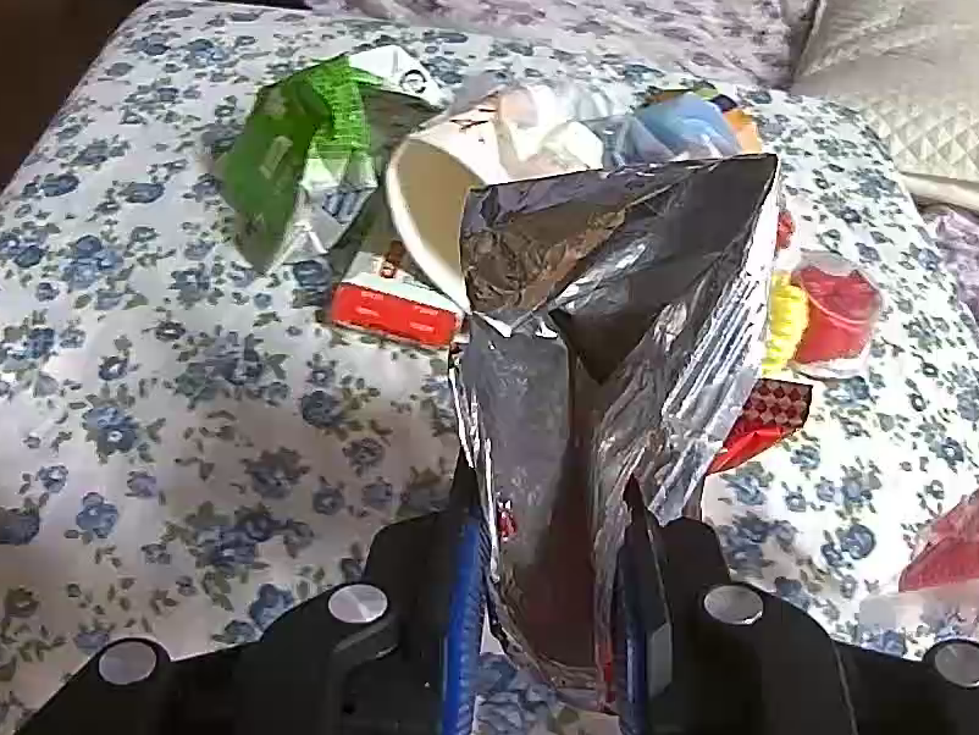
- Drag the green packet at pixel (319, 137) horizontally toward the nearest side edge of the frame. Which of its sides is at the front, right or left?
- Left.
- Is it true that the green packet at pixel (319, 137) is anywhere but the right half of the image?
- Yes.
